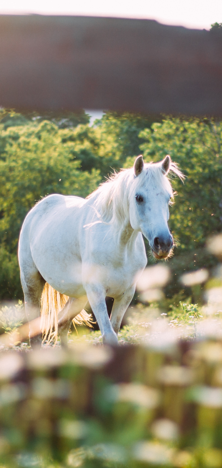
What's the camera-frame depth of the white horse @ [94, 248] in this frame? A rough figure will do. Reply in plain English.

Looks like 4.6 meters.

